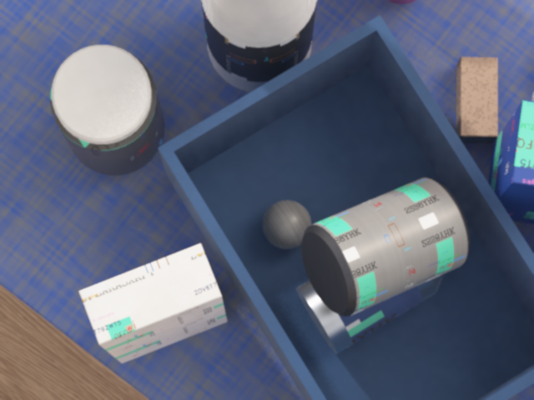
**How far off is point <380, 189> from whoever took this picture?**
1.44 metres

**Next, the distance between the can at <385, 246> and point <285, 42>.**
0.17 metres

**Please give distance of the jar at <108, 109> from the box at <477, 99>.**
0.31 metres

**The can at <385, 246> is how far from the camera?**
1.28 metres

**depth of point <289, 136>**
1.45 metres

